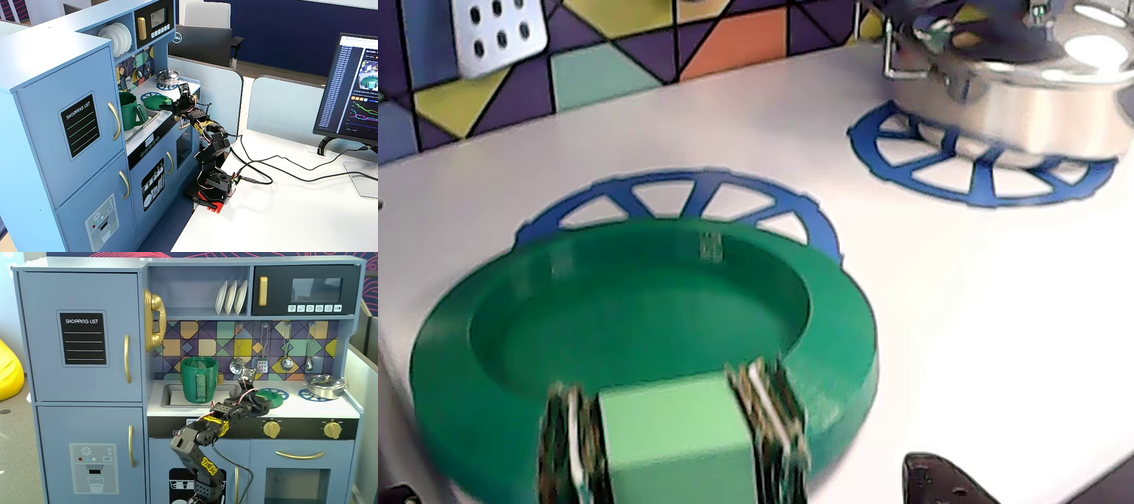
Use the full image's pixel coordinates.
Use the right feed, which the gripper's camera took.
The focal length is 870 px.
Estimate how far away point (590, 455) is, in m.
0.124
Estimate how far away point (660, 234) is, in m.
0.241
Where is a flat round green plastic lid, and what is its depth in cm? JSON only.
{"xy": [626, 331], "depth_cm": 21.9}
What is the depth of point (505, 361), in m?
0.207
